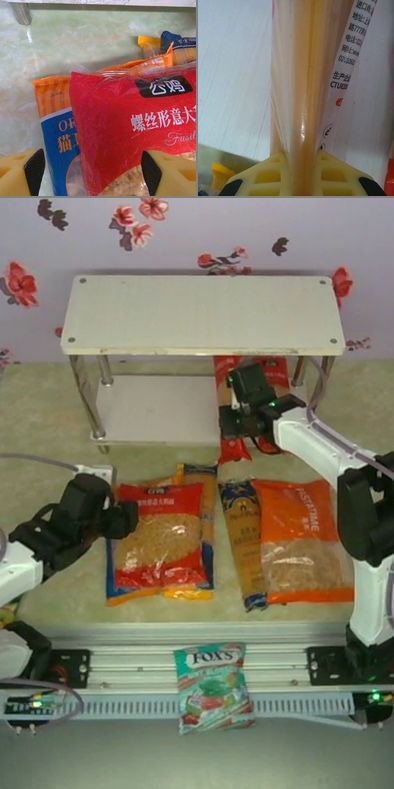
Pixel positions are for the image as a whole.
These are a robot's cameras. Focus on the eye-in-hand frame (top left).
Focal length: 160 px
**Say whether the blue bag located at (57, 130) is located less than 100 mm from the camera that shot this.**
No

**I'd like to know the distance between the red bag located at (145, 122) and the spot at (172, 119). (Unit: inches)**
Approximately 0.9 in

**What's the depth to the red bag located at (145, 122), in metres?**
Approximately 0.126 m

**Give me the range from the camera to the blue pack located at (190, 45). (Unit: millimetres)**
Approximately 212 mm

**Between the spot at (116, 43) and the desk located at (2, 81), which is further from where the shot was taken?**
The spot at (116, 43)

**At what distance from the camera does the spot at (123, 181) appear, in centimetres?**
Approximately 12.1 cm

